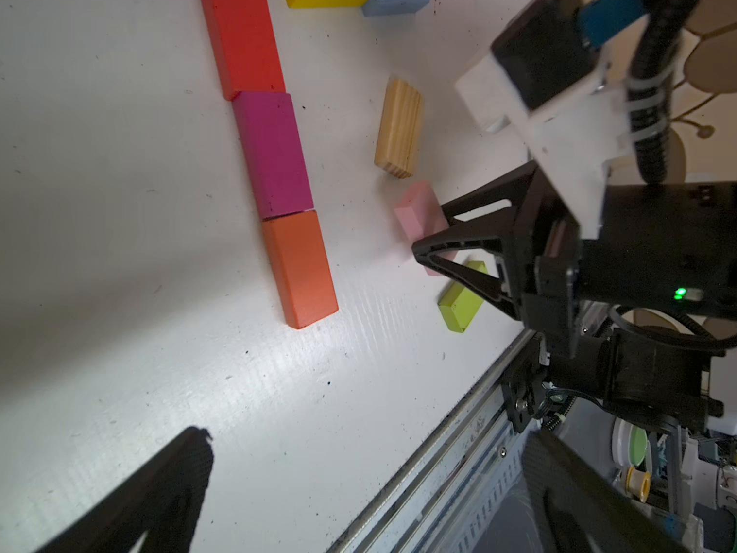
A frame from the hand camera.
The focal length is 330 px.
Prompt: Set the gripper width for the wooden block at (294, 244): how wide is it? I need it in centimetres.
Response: 3.1 cm

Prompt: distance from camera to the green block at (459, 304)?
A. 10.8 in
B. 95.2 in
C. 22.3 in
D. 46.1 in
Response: A.

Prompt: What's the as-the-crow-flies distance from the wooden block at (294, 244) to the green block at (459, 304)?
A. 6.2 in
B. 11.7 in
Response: A.

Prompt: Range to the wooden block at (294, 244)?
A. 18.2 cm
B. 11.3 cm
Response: A.

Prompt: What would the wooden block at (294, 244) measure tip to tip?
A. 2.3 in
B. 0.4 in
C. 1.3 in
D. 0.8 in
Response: A.

